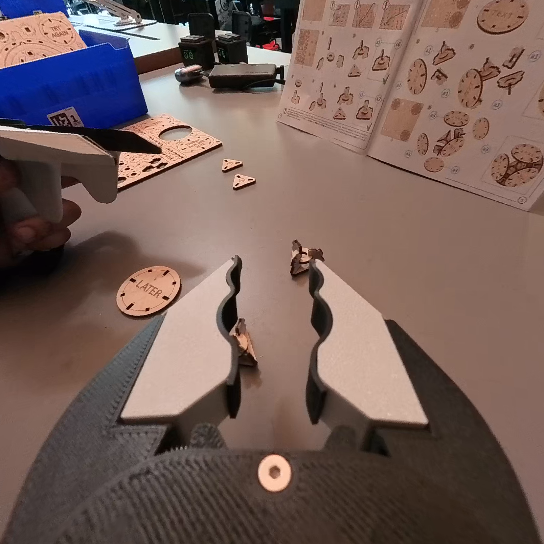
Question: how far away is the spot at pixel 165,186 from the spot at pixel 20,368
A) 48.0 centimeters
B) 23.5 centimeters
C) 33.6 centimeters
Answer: B

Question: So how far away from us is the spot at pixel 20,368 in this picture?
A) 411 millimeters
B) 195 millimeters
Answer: B

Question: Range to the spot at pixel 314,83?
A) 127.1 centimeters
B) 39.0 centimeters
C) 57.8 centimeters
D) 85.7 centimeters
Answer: B

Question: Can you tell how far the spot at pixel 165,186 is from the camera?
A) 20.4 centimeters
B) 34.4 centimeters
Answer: B

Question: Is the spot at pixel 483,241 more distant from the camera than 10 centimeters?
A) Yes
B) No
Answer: A

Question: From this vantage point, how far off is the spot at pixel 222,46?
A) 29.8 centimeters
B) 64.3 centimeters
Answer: B

